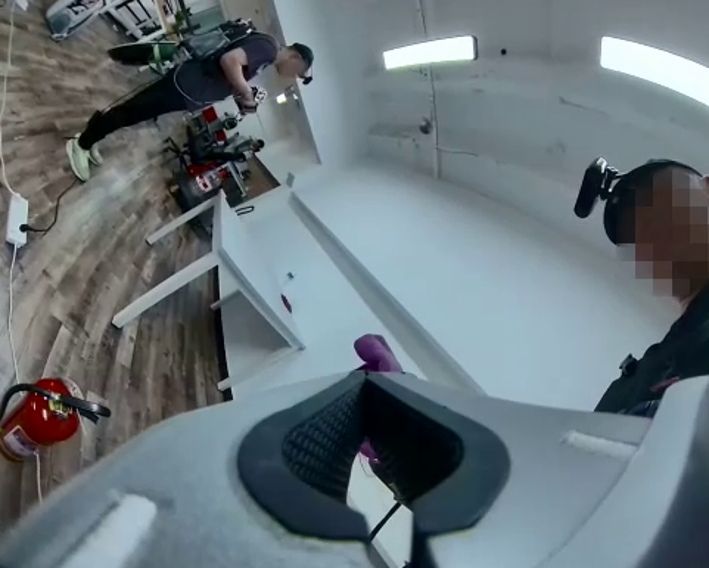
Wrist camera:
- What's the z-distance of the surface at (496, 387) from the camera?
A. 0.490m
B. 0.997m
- B.
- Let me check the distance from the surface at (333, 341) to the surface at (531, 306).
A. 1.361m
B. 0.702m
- A.
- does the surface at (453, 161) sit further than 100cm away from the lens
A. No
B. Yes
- B.
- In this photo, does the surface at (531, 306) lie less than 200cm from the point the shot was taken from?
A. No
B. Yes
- B.
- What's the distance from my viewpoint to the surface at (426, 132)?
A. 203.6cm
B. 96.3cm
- A.
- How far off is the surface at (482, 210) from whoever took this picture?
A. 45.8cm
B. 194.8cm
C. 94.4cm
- B.
